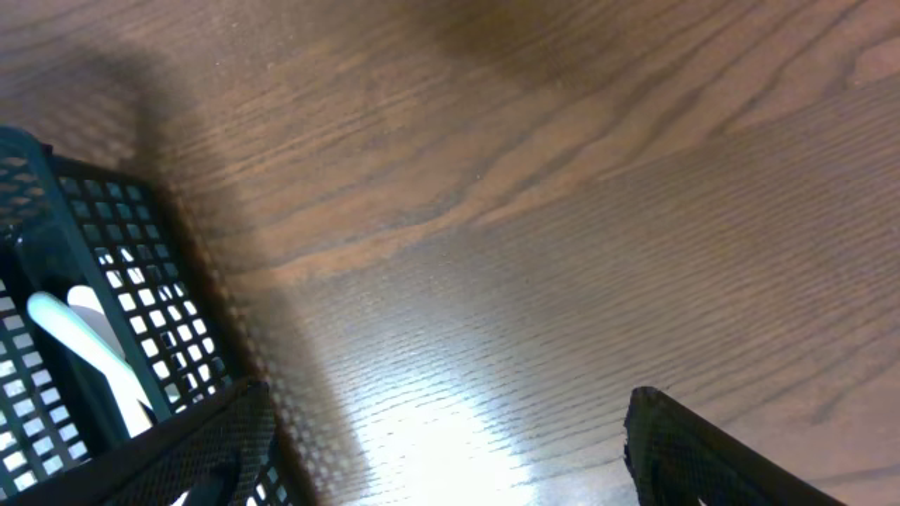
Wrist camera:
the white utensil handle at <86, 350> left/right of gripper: Left
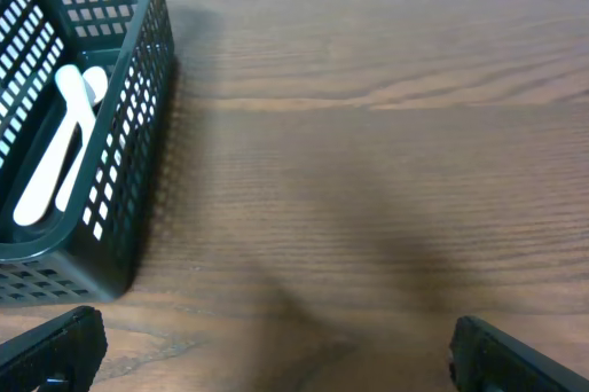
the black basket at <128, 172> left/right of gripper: Left
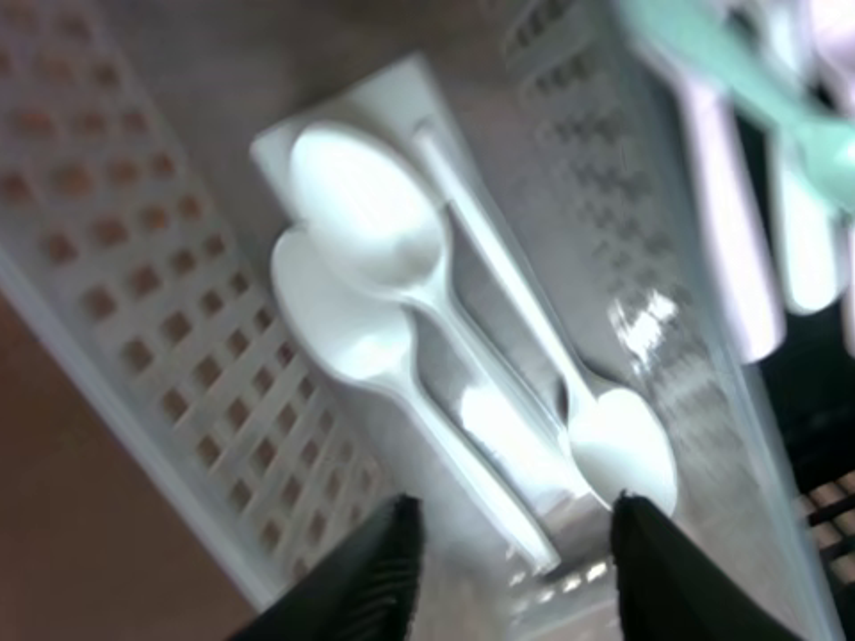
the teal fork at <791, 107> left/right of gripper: Right
